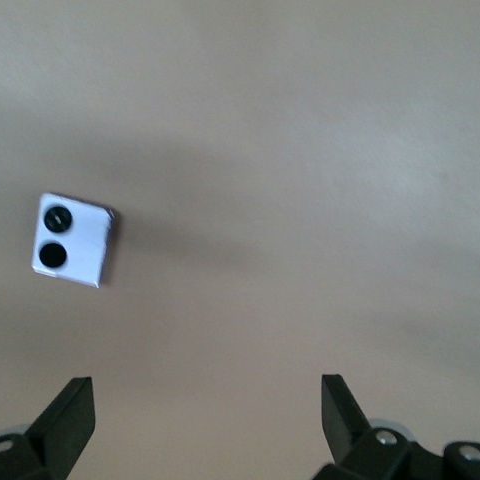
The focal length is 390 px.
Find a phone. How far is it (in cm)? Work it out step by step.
Location: (72, 241)
Edges: (62, 278), (79, 200)
Size in the image = √((79 − 62)² + (278 − 200)²) = 80 px
Physical size ≈ 8.5 cm
Distance from the camera = focal length × physical size / size in the image = 390 × 8.5 / 80 = 41.4 cm
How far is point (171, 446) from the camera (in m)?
0.47
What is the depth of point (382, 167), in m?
0.38
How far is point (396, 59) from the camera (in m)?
0.36
